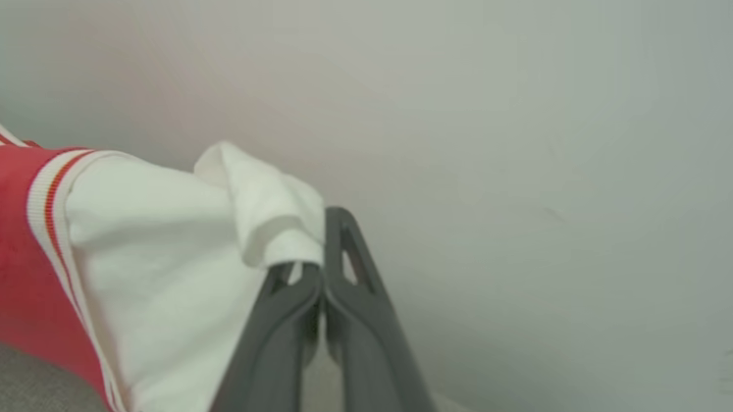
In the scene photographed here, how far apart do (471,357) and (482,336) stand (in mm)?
33

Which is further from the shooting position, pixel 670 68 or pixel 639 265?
pixel 639 265

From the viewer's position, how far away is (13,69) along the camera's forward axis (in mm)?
462

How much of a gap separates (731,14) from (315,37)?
0.865 feet

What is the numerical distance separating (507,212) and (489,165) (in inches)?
1.81

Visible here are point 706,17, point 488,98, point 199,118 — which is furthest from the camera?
point 199,118

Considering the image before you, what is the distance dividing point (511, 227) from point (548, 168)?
6.1 cm

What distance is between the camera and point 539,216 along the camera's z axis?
1.313ft

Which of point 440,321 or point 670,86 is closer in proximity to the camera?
point 670,86

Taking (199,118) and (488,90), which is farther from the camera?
(199,118)

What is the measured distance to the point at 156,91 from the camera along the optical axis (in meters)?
0.428

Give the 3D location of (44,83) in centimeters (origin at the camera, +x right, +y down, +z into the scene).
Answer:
(-33.5, -12.8, 46.0)

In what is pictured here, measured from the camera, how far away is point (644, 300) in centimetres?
41.7

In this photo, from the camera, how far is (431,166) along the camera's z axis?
0.400 meters

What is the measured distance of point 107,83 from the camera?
44.0 centimetres

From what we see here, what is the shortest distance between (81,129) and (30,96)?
69 millimetres

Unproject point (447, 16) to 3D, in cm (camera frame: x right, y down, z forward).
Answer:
(5.5, -13.1, 33.2)

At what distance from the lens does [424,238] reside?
44.3 cm

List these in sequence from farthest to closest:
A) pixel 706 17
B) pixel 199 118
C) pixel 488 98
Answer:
pixel 199 118
pixel 488 98
pixel 706 17

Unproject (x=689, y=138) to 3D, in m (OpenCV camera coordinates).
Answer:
(0.215, -0.045, 0.337)

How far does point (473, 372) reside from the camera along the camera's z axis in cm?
52.0

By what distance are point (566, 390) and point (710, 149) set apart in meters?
0.276

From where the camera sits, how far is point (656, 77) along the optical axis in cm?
32.1
